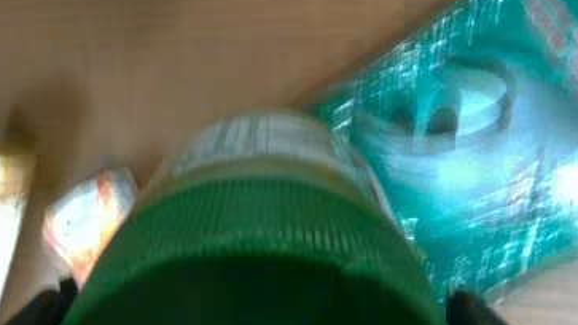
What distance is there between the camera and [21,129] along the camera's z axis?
0.313m

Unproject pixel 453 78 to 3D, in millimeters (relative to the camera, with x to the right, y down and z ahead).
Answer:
(80, -41, 257)

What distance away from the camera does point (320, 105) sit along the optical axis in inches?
11.07

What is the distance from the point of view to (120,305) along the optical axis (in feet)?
0.224

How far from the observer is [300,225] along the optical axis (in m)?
0.072

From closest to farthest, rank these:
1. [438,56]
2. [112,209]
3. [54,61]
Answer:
1. [438,56]
2. [112,209]
3. [54,61]

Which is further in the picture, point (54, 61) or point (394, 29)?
point (54, 61)

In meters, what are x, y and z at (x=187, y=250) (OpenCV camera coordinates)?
(-0.013, 0.011, 0.066)

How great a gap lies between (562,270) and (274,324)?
254 millimetres

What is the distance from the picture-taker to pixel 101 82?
299 millimetres

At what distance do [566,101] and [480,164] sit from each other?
0.048 meters

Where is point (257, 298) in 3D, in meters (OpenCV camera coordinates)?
(-0.004, 0.018, 0.070)

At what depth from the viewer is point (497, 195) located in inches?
10.27

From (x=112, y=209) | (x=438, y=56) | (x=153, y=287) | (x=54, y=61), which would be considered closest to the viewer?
(x=153, y=287)

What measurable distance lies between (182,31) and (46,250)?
0.547 ft

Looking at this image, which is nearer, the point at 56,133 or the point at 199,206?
the point at 199,206

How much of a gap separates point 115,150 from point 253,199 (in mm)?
251

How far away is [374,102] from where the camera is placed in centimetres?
26.8

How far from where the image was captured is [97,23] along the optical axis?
29.4 centimetres

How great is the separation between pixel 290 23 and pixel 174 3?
6.8 centimetres

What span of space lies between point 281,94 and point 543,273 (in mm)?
165

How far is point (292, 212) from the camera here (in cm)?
7.5

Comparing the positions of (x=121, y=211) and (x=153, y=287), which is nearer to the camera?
(x=153, y=287)
